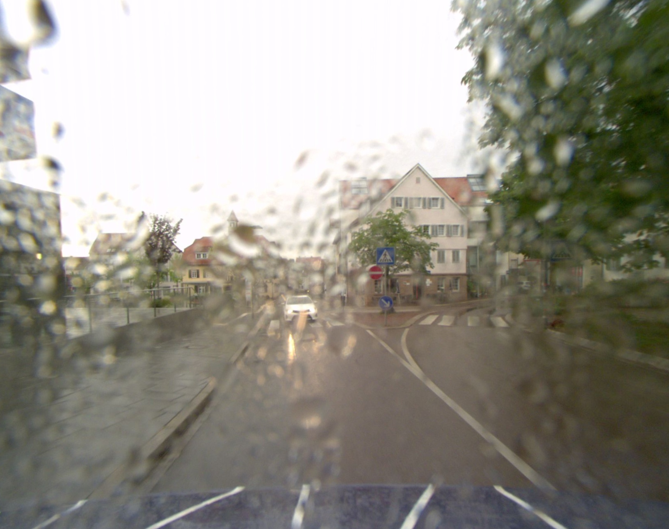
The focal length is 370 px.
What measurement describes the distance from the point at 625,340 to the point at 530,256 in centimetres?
1706

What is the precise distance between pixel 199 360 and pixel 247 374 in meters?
1.70

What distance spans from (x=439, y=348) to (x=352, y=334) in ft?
14.4

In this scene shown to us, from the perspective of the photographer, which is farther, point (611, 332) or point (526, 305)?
point (526, 305)

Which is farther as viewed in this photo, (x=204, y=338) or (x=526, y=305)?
(x=526, y=305)

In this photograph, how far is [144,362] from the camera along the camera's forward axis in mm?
8289

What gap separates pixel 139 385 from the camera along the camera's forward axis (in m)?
6.14

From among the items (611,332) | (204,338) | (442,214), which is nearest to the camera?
(611,332)

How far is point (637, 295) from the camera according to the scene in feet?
71.5

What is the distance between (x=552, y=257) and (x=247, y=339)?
35.8 ft

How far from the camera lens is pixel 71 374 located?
6.74 m

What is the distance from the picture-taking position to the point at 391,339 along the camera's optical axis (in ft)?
40.0

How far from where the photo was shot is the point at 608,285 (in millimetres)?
26009

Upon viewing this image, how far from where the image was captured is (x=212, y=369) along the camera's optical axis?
779cm

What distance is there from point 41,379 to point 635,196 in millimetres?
13264

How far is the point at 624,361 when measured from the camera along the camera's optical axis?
8.35 metres

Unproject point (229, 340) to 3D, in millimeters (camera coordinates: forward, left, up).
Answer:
(13166, 3848, -2761)

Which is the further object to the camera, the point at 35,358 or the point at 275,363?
the point at 275,363

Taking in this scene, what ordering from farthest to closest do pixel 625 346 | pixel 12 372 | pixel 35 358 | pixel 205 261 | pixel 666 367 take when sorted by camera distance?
1. pixel 205 261
2. pixel 625 346
3. pixel 666 367
4. pixel 35 358
5. pixel 12 372

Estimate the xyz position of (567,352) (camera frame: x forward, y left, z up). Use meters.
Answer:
(9.65, -5.80, -2.23)

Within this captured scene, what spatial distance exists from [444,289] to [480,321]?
20783 mm

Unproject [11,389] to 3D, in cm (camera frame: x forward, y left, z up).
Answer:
(557, 530, -203)

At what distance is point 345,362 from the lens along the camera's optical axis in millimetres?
8489
